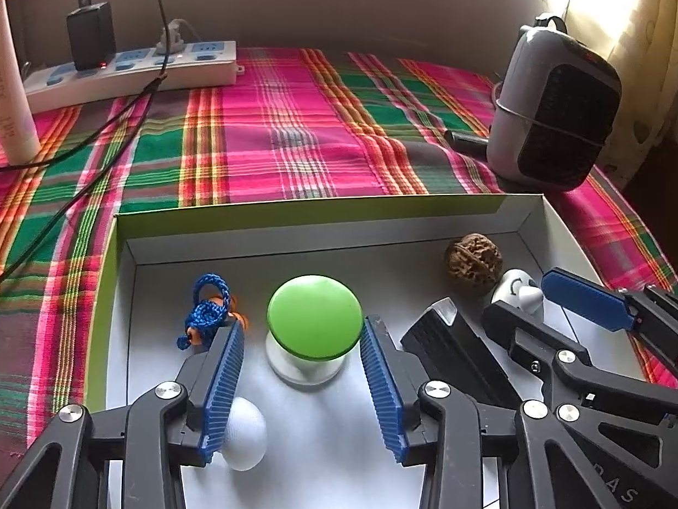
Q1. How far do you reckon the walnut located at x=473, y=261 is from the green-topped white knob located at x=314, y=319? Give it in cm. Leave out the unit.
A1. 8.6

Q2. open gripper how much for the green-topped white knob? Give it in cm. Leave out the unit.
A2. 3.1

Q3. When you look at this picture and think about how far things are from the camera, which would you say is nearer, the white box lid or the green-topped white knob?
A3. green-topped white knob

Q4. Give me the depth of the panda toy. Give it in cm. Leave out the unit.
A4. 13.8

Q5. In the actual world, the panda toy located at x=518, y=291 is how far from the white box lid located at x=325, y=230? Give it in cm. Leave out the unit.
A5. 10.0

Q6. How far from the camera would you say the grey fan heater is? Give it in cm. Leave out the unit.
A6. 18.1

